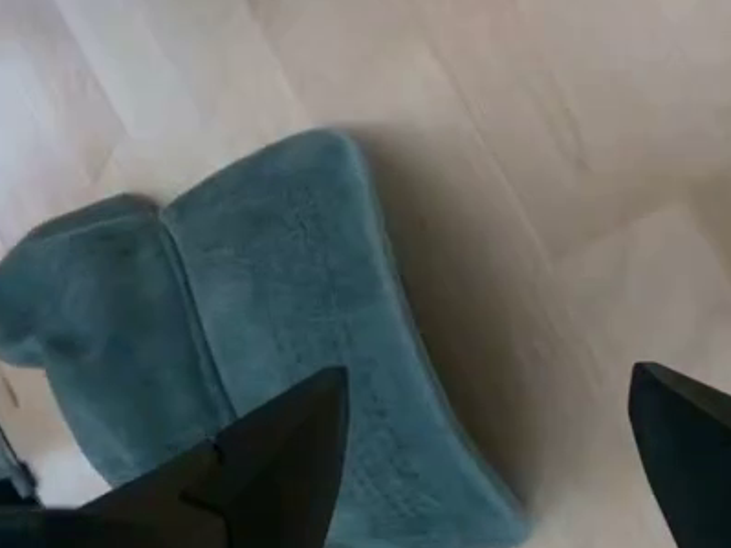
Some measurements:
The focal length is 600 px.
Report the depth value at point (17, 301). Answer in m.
0.235
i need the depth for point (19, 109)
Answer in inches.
12.6
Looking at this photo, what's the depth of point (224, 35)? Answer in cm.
20.0
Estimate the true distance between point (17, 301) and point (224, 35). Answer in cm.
12.7
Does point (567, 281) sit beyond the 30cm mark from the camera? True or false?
False
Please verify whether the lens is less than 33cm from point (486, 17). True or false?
True
